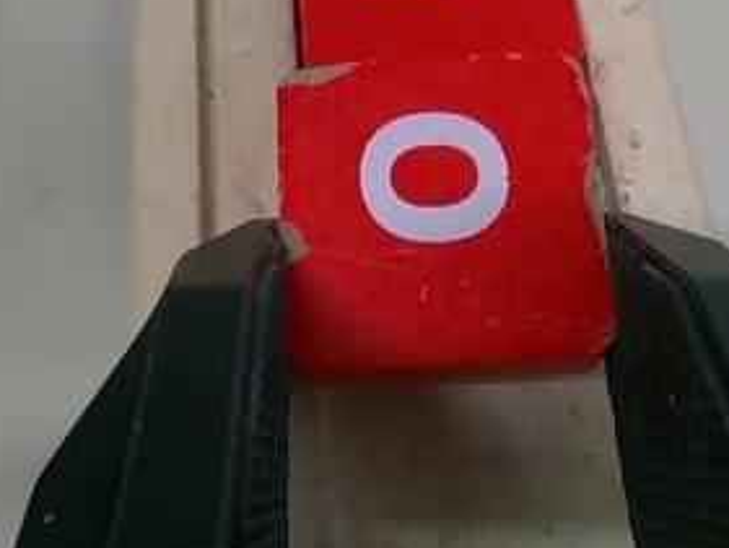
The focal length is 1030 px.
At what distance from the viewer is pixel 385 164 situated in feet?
0.31

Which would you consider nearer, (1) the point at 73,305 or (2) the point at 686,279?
(2) the point at 686,279

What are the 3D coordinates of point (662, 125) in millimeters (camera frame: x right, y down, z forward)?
(33, -17, 115)

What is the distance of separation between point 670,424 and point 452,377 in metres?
0.02

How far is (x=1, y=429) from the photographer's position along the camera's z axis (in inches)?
4.06

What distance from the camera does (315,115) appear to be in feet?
0.32

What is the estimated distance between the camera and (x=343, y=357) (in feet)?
0.29

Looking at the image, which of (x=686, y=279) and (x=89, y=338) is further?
(x=89, y=338)

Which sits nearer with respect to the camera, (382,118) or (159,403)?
(159,403)

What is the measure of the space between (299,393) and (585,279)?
0.03m

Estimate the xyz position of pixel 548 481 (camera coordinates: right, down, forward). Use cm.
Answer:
(1.8, 2.0, 10.2)

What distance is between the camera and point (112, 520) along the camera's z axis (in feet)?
0.21

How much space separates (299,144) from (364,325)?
19 millimetres

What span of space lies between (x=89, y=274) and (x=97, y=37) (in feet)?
0.10

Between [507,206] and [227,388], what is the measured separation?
3.5 centimetres

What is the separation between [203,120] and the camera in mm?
113

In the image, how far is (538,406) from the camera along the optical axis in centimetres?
10.5

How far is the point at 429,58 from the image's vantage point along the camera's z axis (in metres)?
0.10

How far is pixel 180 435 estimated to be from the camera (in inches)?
2.65

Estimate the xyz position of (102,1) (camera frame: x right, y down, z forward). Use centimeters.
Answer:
(-3.1, -3.3, 11.9)

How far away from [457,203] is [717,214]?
0.04 meters
